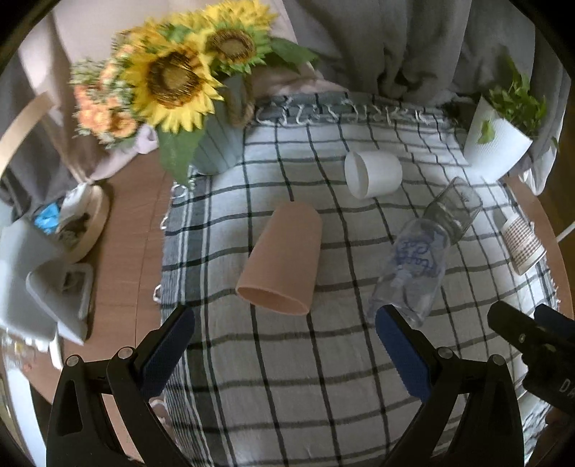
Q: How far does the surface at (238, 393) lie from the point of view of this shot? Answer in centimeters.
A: 19.9 cm.
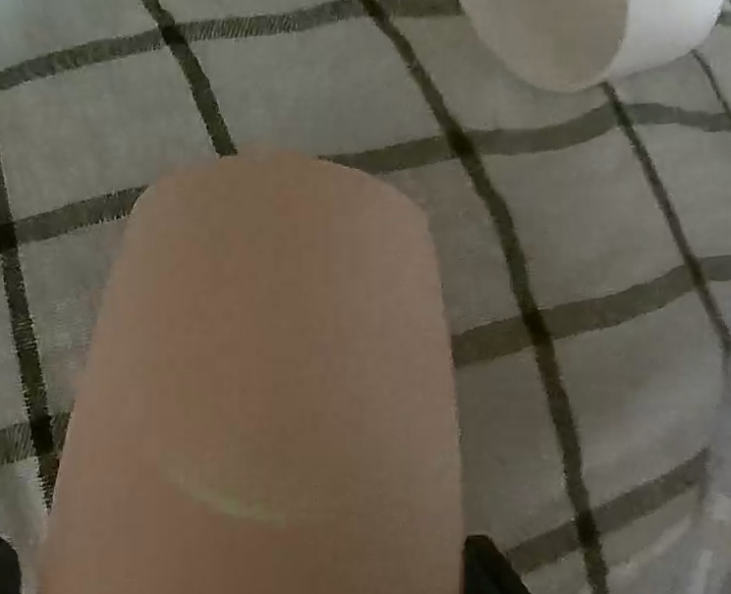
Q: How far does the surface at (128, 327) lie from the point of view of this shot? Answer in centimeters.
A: 8.1 cm.
